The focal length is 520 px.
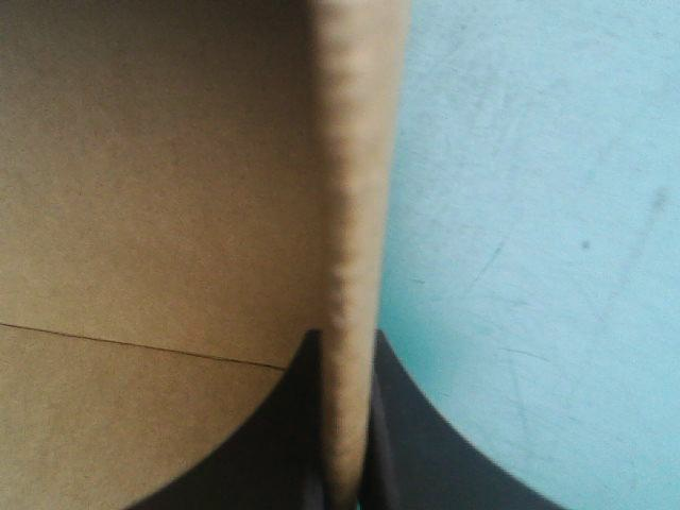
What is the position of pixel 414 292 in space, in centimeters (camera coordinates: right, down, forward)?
(3.5, 2.8, 23.7)

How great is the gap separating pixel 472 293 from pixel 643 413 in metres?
0.086

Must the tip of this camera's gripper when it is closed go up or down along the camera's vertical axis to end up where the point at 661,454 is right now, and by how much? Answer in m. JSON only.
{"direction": "down", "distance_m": 0.062}

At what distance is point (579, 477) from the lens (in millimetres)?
223

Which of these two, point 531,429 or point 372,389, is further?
point 531,429

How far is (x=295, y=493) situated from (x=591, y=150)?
221 mm

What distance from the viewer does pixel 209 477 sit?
2.59 inches

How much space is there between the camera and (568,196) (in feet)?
0.772

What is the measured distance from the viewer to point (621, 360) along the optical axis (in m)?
0.227

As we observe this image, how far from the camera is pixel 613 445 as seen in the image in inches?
8.81

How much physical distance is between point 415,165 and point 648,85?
10.8cm

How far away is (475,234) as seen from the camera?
23.7 cm

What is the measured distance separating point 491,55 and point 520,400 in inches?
6.11

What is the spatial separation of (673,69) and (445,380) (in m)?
0.172

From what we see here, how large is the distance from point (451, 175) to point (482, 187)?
1.5 cm

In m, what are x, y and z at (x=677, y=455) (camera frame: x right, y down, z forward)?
(0.143, 0.095, 0.222)

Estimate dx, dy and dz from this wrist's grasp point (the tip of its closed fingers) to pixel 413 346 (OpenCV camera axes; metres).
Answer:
(0.032, 0.020, 0.112)

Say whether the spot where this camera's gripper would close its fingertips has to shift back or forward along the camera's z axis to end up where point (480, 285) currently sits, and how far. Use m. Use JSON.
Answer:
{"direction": "forward", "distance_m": 0.112}

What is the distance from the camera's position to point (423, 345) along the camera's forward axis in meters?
0.234

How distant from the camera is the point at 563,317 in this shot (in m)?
0.231

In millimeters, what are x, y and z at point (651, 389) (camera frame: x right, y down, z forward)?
(133, 68, 225)

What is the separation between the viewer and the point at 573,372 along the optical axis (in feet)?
0.748

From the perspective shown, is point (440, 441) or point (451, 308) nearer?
point (440, 441)

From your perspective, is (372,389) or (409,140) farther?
(409,140)

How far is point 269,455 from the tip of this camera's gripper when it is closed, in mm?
52
